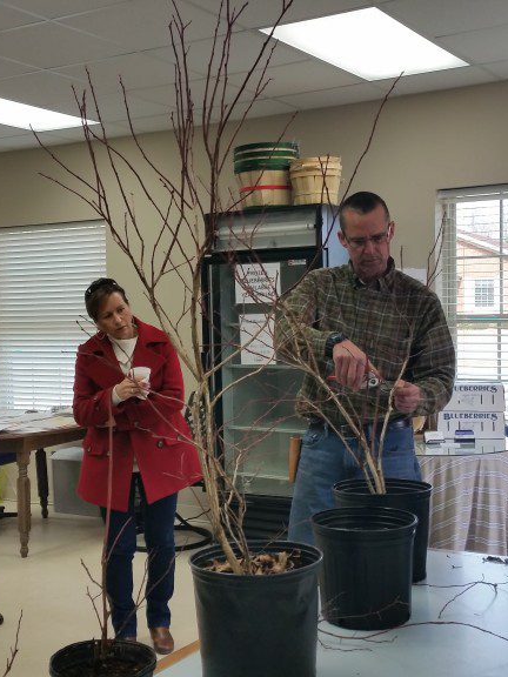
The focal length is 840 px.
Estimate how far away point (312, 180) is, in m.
4.609
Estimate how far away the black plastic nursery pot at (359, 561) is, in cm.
127.0
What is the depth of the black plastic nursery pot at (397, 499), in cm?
151.6
